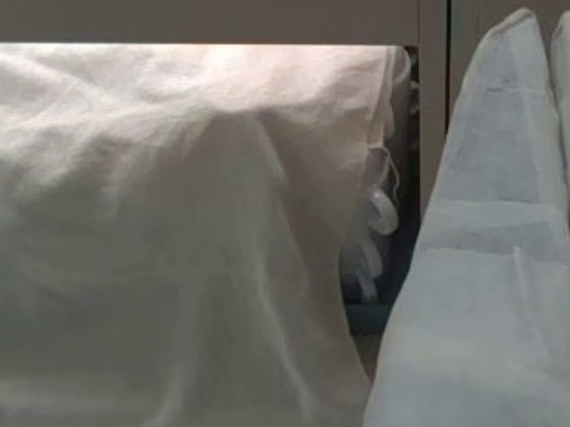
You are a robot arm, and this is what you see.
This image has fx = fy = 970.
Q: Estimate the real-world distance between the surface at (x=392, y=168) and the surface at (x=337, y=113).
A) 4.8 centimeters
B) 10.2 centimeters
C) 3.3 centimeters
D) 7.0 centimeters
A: D
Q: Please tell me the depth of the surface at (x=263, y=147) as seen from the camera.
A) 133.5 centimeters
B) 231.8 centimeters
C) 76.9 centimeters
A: C
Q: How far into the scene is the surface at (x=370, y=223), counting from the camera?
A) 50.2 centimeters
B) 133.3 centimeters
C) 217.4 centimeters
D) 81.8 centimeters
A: D
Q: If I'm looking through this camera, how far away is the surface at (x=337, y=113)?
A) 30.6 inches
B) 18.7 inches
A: A
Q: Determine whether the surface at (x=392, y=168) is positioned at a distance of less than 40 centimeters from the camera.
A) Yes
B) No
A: B
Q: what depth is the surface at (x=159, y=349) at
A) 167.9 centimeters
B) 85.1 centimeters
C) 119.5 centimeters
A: B
